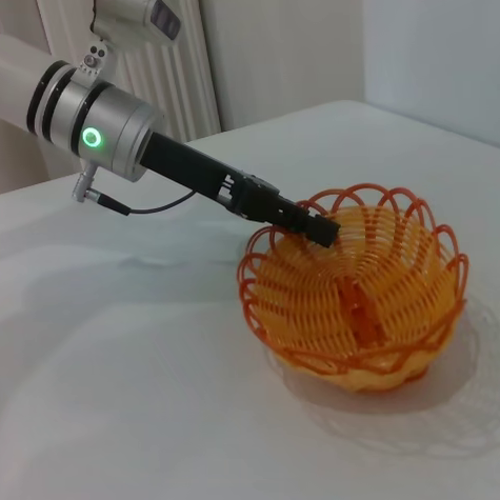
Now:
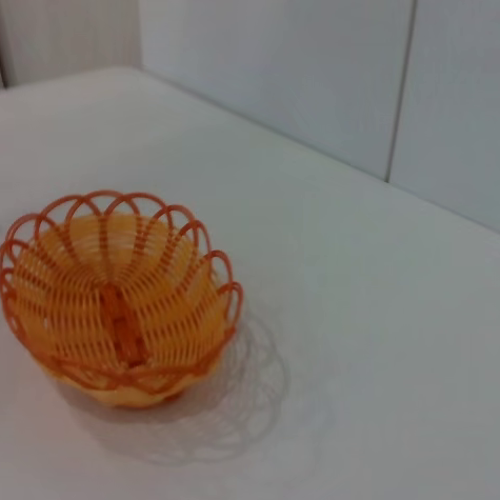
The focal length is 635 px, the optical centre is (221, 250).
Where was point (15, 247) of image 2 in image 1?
[255, 260]
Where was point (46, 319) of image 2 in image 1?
[289, 319]
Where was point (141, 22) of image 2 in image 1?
[364, 58]
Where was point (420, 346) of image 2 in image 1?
out of view
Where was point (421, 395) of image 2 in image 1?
out of view
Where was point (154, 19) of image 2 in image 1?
[378, 53]
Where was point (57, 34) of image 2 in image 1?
[275, 83]
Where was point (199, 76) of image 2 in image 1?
[425, 103]
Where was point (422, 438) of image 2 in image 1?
out of view
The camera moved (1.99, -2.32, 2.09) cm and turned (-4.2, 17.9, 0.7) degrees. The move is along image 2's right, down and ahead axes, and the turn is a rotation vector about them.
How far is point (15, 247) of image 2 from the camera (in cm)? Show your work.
Same point in image 1: (255, 260)
Lens distortion: small
With the camera's turn undone = (255, 260) rotated by (4.2, -17.9, -0.7) degrees = (52, 213)
Shift in x = 52 - 15 = 37 px
Pixels from centre = 52 - 221 = -169 px
Depth = (focal length * move right - pixels from centre * move ahead) / shift = (635 * 1.99 - (-169) * 2.09) / 37 = (1263.65 - (-353.21)) / 37 = 1616.86 / 37 = 43.7 cm
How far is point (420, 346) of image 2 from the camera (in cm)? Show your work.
Same point in image 1: out of view, so can't triangulate
Estimated depth: about 35.5 cm
